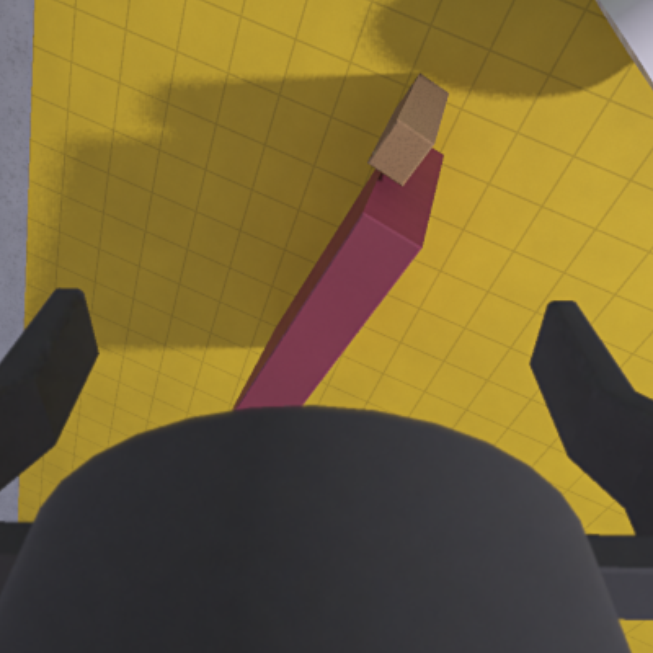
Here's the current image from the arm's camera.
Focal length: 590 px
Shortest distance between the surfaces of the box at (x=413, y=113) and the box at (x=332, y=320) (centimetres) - 0.6 cm
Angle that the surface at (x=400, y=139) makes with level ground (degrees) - 0 degrees
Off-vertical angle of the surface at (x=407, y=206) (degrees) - 0 degrees
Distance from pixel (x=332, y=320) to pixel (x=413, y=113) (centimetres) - 9.7 cm
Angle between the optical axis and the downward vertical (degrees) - 39 degrees
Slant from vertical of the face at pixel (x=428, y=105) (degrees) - 0 degrees
